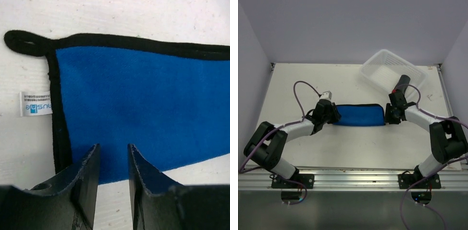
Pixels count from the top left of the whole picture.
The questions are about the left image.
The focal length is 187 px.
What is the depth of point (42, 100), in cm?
16.3
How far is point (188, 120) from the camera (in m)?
0.223
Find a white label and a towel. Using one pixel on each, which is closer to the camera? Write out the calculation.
White label: pixel (35, 103), depth: about 16.1 cm
Towel: pixel (160, 105), depth: about 20.6 cm
Comparison: 16.1 < 20.6
Closer: white label
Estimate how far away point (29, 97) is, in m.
0.158
